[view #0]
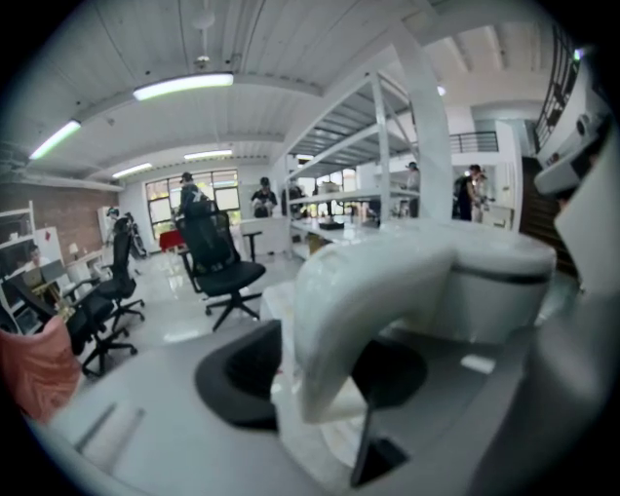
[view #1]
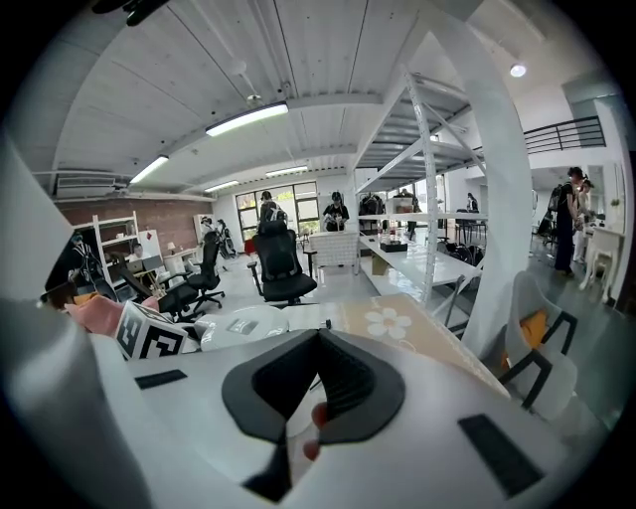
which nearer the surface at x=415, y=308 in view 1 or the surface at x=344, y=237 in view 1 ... surface at x=415, y=308 in view 1
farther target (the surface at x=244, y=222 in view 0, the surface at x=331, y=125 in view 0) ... surface at x=244, y=222 in view 0
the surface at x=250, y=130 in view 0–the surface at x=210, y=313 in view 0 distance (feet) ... 12.5
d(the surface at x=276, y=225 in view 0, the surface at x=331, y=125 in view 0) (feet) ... 5.4
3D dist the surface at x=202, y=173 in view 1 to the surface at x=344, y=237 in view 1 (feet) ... 14.1
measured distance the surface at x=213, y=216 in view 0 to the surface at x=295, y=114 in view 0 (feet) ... 9.1
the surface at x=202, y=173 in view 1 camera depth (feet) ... 10.8
